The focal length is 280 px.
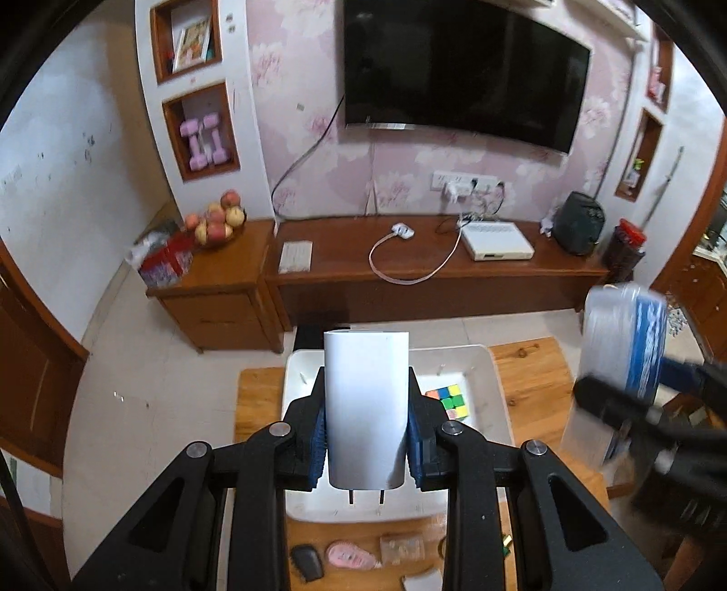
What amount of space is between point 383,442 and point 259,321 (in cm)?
101.1

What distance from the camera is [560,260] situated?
1.106 m

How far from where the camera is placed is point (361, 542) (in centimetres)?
28.2

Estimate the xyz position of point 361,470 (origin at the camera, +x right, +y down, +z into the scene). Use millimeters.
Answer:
(-1, 53, 78)

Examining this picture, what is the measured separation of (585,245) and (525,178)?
1.508 feet

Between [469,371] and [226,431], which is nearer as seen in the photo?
[469,371]

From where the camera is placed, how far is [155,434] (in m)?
0.885

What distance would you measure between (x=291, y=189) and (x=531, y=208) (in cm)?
121.8

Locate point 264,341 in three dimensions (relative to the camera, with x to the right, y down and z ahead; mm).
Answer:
(-425, 156, 1125)

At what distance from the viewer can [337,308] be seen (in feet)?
3.867

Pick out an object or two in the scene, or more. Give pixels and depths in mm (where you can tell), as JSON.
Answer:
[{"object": "white plug adapter", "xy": [366, 409], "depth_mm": 80}, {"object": "white bin", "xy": [498, 400], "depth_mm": 351}, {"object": "TV cabinet", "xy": [430, 264], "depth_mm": 1048}, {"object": "colourful puzzle cube", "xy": [449, 400]}, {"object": "black fob", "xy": [307, 562]}]

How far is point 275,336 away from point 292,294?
19.4cm

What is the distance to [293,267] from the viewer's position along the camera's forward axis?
1.032m

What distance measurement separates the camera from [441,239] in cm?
114.8

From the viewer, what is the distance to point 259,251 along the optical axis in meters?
0.936

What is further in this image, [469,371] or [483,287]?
[483,287]

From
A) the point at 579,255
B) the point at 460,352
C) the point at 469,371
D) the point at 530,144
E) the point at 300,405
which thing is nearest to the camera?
the point at 300,405

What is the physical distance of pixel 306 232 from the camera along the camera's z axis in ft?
3.861
